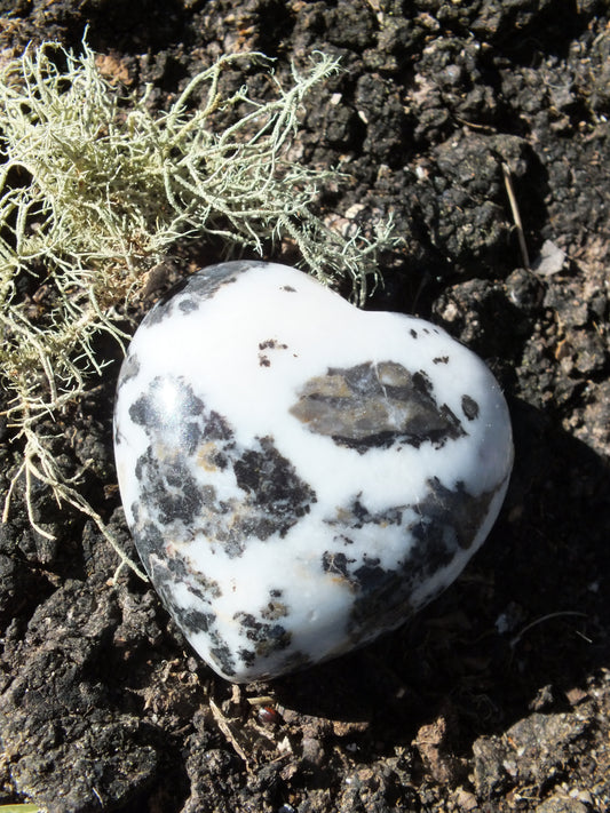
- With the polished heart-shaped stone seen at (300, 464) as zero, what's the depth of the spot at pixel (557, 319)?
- 4.6cm
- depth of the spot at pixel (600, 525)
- 21.2cm
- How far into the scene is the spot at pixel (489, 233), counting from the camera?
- 21.6cm
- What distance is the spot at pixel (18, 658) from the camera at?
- 18.9cm
